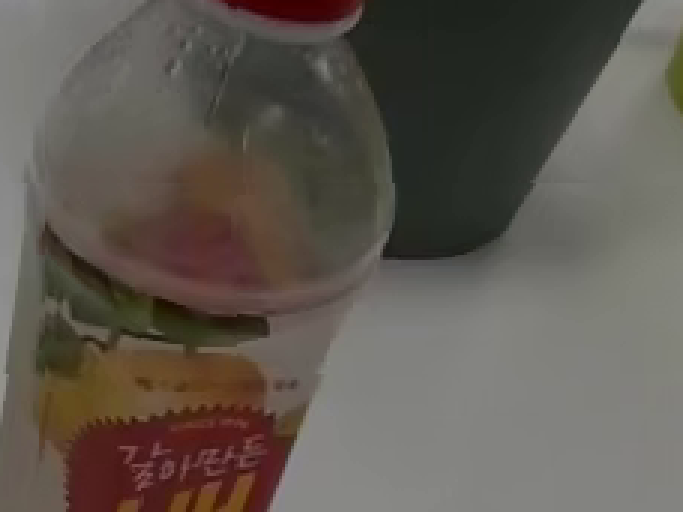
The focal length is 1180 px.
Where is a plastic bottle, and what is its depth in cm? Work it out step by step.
Position in the image: (187, 312)
Endpoints: (27, 190), (343, 319)
Size in pixels = √((343 − 27)² + (319 − 190)²) = 341 px
Physical size ≈ 6.1 cm
Distance from the camera = focal length × physical size / size in pixels = 1180 × 6.1 / 341 = 21.1 cm
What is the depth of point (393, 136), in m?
0.413
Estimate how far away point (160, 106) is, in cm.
18.9
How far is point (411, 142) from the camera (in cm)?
41.6
